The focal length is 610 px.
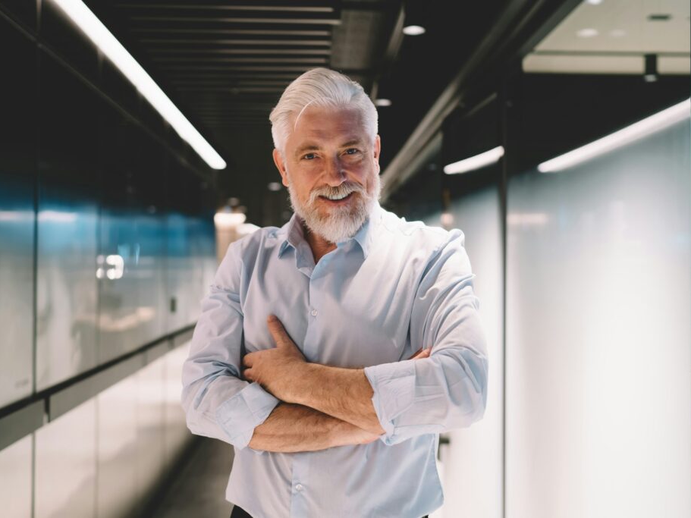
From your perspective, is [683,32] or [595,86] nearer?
[683,32]

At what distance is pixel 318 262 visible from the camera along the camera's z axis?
158 centimetres

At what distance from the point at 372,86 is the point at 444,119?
1677 mm

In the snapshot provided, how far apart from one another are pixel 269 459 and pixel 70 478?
8.28ft

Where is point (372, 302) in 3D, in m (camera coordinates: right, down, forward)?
(0.07, 0.11, 1.56)

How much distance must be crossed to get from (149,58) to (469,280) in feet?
13.3

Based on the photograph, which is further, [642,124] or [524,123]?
[524,123]

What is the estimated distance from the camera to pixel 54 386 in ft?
10.6

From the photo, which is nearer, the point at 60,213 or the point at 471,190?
the point at 60,213

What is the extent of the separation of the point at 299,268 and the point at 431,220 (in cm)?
405

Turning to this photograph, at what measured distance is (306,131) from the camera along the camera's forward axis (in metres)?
1.51

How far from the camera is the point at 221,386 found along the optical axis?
146cm

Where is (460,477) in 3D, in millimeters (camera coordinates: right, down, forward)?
(767, 1463, 4108)

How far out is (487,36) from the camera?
3256mm

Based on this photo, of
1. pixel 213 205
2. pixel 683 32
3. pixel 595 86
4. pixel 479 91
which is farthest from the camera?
pixel 213 205

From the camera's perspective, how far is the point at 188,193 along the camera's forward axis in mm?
7452

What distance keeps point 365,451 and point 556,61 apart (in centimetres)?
188

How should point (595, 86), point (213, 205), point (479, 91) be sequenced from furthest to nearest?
point (213, 205), point (479, 91), point (595, 86)

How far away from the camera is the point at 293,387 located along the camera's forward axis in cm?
139

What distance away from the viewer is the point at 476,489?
370cm

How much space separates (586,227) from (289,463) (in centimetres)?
138

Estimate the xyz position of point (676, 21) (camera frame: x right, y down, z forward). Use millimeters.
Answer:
(889, -638, 1656)

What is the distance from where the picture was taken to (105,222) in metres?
4.18
